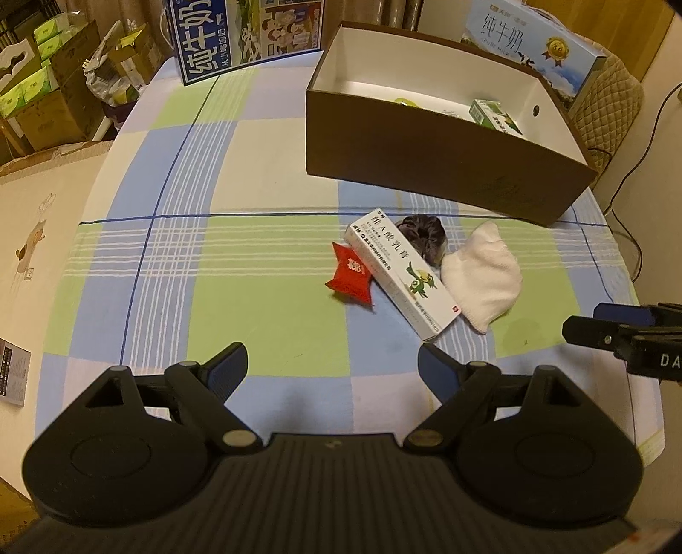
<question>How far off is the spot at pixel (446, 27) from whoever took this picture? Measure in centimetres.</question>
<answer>84.5 cm</answer>
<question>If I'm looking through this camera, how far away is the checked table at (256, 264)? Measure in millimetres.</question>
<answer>309 mm</answer>
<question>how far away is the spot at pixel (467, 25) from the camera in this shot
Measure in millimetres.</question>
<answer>466 mm</answer>
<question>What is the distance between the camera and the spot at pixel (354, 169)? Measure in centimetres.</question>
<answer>34.7 cm</answer>
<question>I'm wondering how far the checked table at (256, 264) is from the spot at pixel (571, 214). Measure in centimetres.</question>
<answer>45.0 cm</answer>
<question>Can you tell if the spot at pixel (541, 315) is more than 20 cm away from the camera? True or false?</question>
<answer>True</answer>
